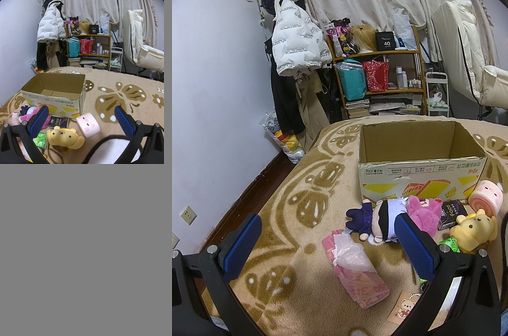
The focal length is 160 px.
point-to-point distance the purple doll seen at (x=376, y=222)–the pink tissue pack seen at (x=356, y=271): 0.08 m.
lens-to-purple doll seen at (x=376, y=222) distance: 0.24 m.
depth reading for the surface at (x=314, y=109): 1.17 m.
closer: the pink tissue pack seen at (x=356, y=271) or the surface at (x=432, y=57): The pink tissue pack seen at (x=356, y=271).
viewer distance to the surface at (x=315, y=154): 0.53 m.
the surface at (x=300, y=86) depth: 1.02 m.
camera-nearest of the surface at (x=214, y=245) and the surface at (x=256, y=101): The surface at (x=214, y=245).
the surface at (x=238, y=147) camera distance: 0.95 m.
